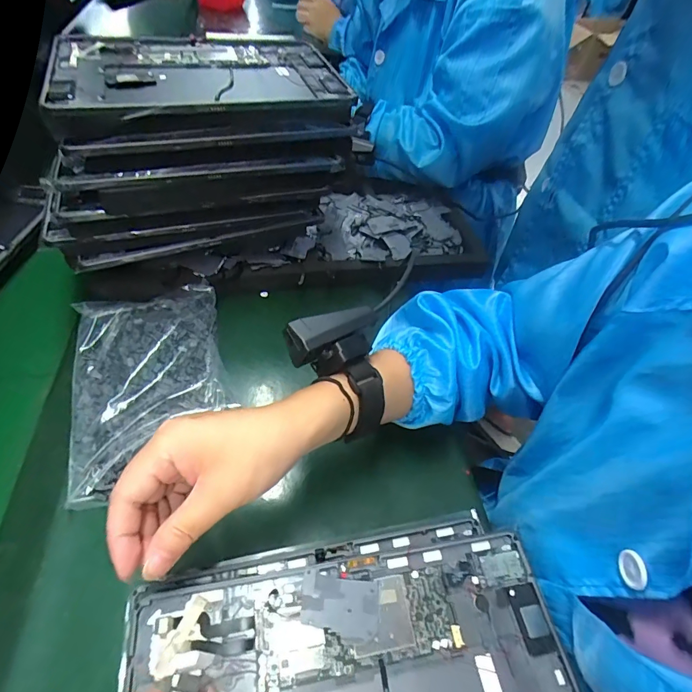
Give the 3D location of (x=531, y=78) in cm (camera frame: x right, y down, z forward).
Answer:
(23.3, -33.6, 50.3)

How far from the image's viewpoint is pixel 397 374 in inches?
12.54

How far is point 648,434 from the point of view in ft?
0.727

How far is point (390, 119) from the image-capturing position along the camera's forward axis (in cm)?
57.6

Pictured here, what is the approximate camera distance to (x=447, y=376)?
0.309 m

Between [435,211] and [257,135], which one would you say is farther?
[435,211]

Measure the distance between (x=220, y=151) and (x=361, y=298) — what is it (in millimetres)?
239

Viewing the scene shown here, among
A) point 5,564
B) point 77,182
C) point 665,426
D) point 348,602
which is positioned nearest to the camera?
point 665,426

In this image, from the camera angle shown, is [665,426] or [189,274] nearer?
[665,426]

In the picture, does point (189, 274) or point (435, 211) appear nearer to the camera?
point (189, 274)

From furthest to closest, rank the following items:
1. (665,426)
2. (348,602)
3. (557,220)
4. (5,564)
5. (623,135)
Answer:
(557,220), (623,135), (5,564), (348,602), (665,426)

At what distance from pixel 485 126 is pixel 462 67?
3.02 inches

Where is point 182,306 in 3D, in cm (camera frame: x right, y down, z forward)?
(-18.5, -4.5, 45.3)

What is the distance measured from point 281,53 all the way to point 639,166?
38.6cm

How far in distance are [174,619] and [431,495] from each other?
0.223 m

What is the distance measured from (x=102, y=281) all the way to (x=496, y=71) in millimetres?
540

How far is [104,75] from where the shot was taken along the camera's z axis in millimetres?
349

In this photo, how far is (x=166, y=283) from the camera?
0.458m

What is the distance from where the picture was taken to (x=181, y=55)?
396 mm

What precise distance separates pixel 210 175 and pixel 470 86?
0.365 m

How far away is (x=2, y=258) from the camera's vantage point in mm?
488

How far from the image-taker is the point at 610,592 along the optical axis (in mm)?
236

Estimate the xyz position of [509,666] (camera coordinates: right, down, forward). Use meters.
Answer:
(0.100, 0.195, 0.243)
